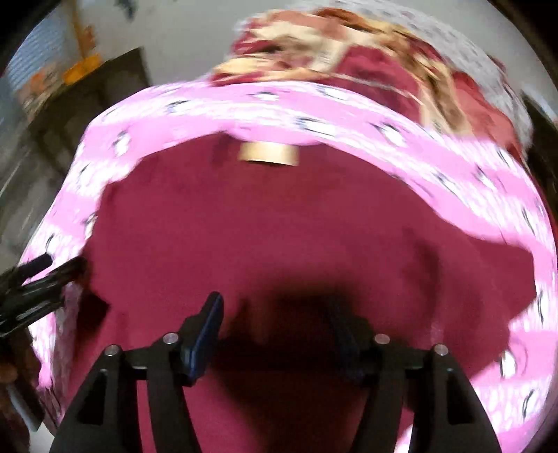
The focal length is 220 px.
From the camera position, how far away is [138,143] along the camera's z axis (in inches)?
9.15

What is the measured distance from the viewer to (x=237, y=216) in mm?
187

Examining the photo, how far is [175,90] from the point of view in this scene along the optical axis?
0.970 feet

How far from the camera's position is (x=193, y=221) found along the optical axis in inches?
7.64

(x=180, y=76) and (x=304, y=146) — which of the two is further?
(x=180, y=76)

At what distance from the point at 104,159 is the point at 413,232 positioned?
43.3 centimetres

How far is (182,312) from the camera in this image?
0.508ft

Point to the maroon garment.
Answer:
(279, 226)

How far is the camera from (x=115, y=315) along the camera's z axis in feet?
0.505

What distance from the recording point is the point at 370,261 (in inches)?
6.13

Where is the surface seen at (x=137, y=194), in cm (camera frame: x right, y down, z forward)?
(-17.2, -5.6, 22.1)

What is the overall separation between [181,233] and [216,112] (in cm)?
16.0

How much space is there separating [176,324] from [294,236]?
12.0 cm

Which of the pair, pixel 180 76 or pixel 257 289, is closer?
pixel 257 289

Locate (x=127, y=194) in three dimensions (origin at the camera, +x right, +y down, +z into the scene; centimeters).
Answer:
(-19.3, -5.9, 22.5)

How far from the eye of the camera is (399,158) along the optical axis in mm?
217

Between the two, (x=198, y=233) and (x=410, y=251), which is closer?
(x=410, y=251)

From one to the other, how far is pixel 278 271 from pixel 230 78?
14.29 inches
